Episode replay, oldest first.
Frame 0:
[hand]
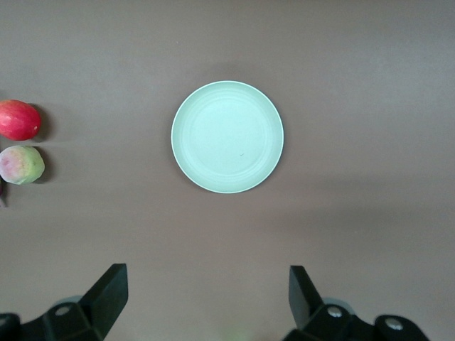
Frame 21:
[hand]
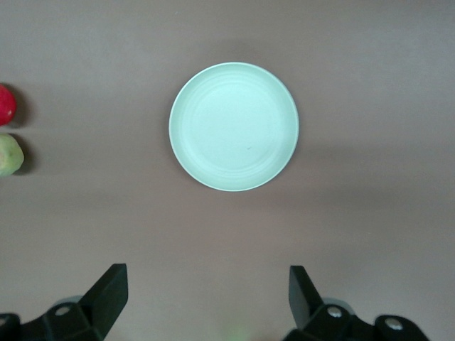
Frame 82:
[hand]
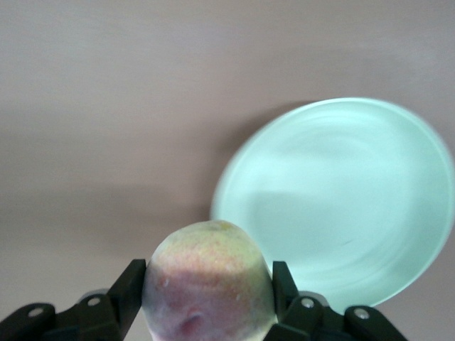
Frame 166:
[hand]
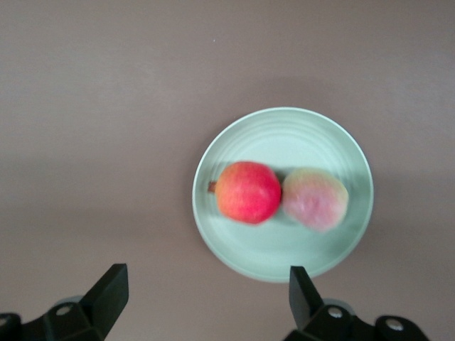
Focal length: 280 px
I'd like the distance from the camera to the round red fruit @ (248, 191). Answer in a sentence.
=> By my estimate, the round red fruit @ (248, 191) is 302 mm from the camera.
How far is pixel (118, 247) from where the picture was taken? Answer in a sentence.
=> The photo places pixel (118, 247) at a depth of 395 mm.
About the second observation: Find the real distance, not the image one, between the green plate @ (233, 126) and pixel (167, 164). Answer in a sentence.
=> The green plate @ (233, 126) and pixel (167, 164) sit about 144 mm from each other.
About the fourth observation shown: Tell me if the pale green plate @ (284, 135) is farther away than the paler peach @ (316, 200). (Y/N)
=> Y
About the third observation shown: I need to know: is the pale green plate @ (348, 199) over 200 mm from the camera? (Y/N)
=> Y
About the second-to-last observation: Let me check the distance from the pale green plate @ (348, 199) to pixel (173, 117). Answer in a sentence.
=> A straight line from the pale green plate @ (348, 199) to pixel (173, 117) would be 186 mm long.
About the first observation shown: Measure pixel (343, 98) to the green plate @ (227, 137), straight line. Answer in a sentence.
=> The straight-line distance between pixel (343, 98) and the green plate @ (227, 137) is 248 mm.
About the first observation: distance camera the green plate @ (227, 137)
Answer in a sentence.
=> In camera coordinates, the green plate @ (227, 137) has a depth of 571 mm.
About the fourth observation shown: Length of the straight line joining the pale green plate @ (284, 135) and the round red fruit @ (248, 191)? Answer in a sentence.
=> The estimated distance from the round red fruit @ (248, 191) to the pale green plate @ (284, 135) is 101 mm.
